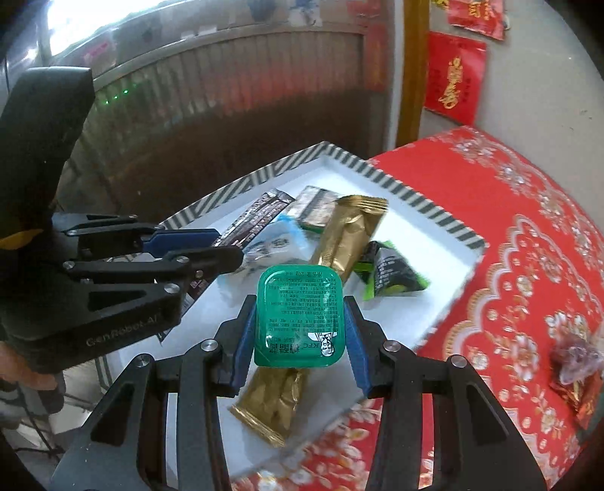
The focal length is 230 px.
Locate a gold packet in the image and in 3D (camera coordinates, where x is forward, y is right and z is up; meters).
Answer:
(347, 234), at (0.152, 0.032, 0.008)

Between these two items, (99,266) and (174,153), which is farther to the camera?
(174,153)

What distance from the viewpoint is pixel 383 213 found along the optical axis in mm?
150

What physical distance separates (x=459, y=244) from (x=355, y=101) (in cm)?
47.0

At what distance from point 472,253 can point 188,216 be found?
0.28 meters

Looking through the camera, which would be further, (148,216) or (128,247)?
(148,216)

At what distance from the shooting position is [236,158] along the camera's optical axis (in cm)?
42.5

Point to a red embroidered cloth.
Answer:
(529, 234)

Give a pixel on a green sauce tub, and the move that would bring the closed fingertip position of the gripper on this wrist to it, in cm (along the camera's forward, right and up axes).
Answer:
(299, 315), offset (-2.1, -0.1, 0.3)

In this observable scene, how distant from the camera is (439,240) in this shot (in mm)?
197

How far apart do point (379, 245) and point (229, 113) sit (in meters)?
0.35

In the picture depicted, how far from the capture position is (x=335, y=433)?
11.6 centimetres

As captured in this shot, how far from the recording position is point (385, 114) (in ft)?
1.86

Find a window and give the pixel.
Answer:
(71, 22)

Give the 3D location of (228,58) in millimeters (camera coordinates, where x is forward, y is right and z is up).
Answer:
(279, -118, 313)

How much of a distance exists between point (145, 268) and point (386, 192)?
22.5cm

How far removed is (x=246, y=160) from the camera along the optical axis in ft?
1.44

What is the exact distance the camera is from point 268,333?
0.344 ft

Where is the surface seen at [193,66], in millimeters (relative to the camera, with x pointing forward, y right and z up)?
(257, -169, 287)

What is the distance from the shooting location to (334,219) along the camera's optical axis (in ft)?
0.53

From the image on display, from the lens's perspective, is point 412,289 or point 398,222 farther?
point 398,222
